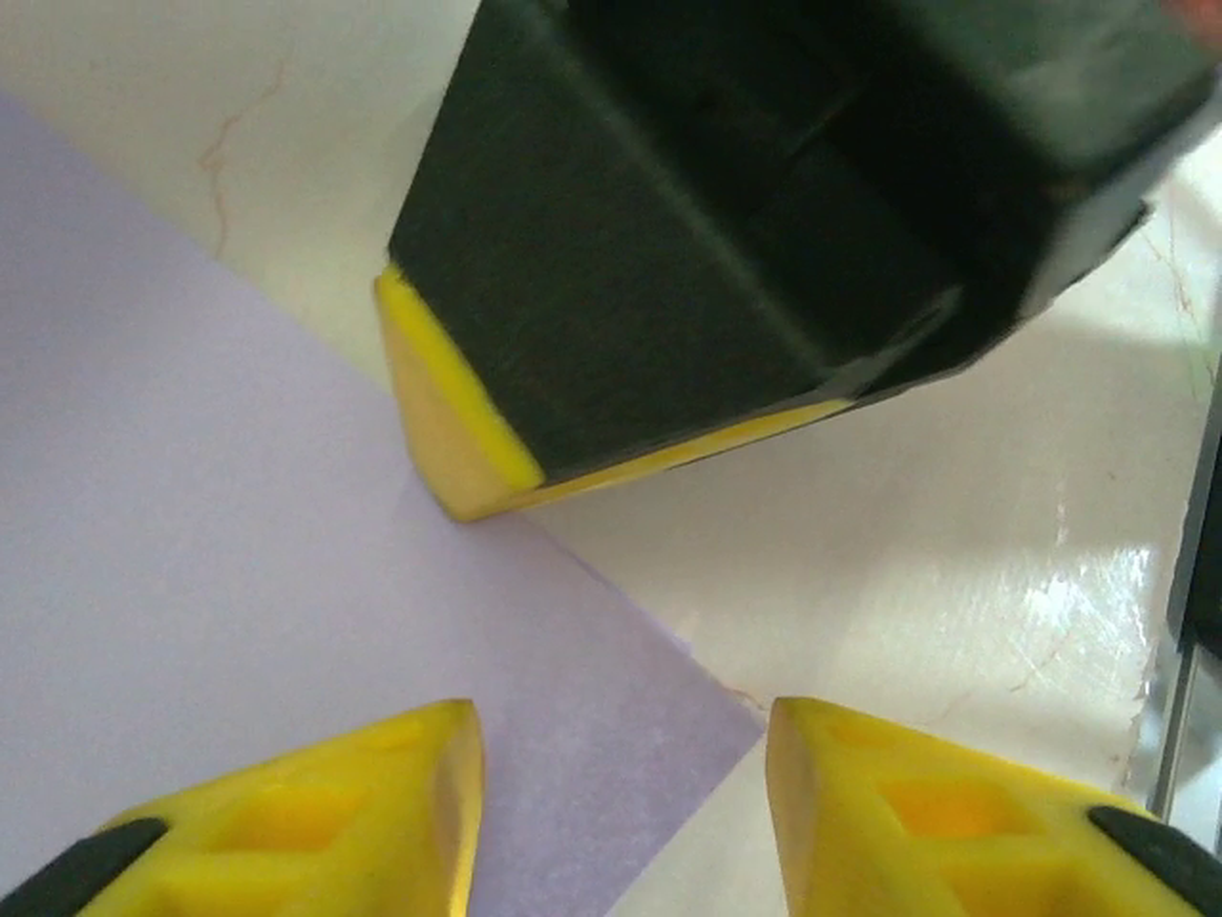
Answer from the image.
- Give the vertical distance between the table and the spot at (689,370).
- 3.1 in.
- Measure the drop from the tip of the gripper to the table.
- 2.0 in.
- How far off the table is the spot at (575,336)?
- 2.8 in.
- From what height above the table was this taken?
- 5.5 in.
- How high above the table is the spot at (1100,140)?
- 4.7 in.
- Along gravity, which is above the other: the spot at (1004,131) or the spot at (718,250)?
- The spot at (1004,131).
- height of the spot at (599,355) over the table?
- 2.8 in.
